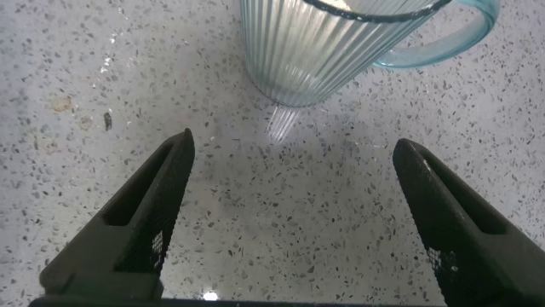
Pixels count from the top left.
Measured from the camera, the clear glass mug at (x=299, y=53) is 10.9 cm away.
